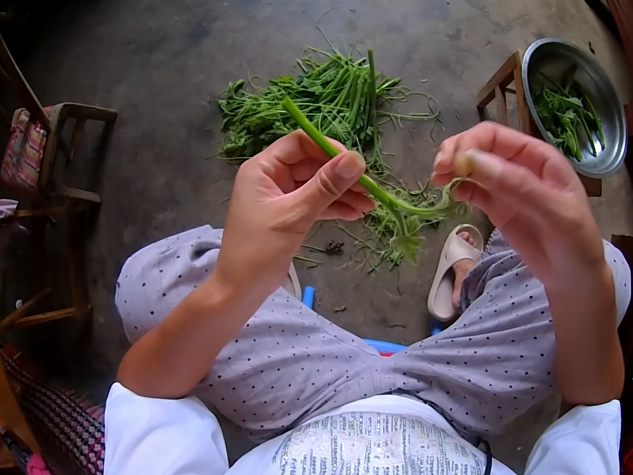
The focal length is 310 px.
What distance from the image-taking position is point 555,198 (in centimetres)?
11.8

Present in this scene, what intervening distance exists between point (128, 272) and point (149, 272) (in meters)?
0.036

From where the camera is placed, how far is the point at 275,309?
1.409 ft

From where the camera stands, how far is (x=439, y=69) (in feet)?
2.307

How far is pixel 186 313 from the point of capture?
0.682 feet

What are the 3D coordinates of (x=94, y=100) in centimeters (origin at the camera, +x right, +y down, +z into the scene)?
(-80.9, -51.9, 82.5)

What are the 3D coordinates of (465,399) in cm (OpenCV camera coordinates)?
(20.3, 21.7, 34.0)

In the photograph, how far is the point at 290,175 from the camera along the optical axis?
8.21 inches

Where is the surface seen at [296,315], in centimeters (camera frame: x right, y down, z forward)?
(-3.0, 11.7, 45.2)

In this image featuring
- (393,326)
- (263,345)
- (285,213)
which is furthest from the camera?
(393,326)

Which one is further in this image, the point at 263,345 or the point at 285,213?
the point at 263,345

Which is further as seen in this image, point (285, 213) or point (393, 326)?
point (393, 326)

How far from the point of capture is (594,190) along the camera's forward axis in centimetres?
40.5

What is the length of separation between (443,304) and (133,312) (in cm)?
63.4

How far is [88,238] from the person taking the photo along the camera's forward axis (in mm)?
888

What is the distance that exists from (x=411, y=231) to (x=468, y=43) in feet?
2.708

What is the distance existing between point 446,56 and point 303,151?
77.0 centimetres

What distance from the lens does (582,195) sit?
0.125 metres

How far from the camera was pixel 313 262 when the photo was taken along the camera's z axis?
30.87 inches

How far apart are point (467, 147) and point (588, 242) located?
85mm

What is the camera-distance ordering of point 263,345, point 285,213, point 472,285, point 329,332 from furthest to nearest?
point 472,285, point 329,332, point 263,345, point 285,213

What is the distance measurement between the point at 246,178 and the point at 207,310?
0.091 m

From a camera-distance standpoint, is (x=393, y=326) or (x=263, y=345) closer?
(x=263, y=345)
